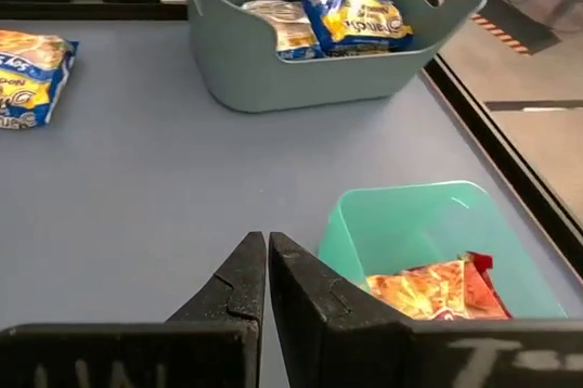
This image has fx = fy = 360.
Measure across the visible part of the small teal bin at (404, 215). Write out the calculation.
True span ≈ 14.1 cm
Edge pixels: (328, 220), (530, 256)
Span in the image = √((530 − 328)² + (256 − 220)²) = 205 px
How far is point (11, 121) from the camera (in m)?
0.302
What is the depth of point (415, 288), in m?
0.236
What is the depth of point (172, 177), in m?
0.305
